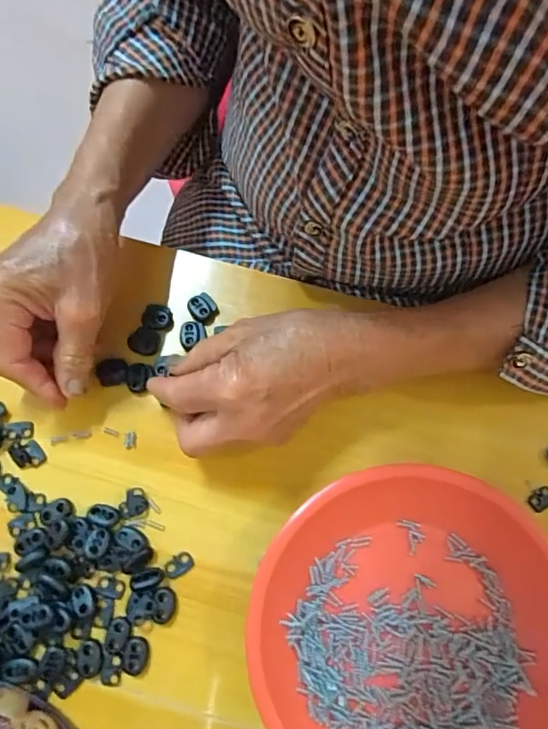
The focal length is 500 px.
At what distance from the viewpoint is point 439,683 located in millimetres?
284

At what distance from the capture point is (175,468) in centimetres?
33.8

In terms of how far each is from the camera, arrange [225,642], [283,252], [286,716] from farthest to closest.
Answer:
[283,252]
[225,642]
[286,716]

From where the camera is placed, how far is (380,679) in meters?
0.29

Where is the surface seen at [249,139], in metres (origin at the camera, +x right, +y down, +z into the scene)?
(-0.015, -0.147, 0.339)

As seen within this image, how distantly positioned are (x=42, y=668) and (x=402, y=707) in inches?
8.64

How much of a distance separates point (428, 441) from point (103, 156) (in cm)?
27.8

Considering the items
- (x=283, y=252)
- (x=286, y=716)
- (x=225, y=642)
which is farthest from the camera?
(x=283, y=252)

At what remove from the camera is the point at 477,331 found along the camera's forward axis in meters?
0.29

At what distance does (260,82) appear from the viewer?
0.32 m

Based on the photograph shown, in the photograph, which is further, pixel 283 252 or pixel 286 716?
pixel 283 252

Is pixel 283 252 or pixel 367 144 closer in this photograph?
pixel 367 144

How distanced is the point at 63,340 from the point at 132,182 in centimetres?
12.1

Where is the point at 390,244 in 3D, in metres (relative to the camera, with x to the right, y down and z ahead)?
(0.073, -0.074, 0.312)

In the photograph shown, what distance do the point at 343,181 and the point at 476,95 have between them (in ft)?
0.38

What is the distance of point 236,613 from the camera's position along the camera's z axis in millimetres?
308

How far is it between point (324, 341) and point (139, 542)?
0.18 m

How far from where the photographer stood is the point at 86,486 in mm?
338

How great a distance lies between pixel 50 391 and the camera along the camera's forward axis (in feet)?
1.06

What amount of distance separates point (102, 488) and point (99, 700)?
0.611 ft

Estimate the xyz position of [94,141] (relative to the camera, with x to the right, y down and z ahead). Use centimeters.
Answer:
(-11.3, -14.0, 33.2)

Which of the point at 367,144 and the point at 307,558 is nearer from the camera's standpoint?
the point at 367,144

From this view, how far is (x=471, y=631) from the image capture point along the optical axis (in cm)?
29.3
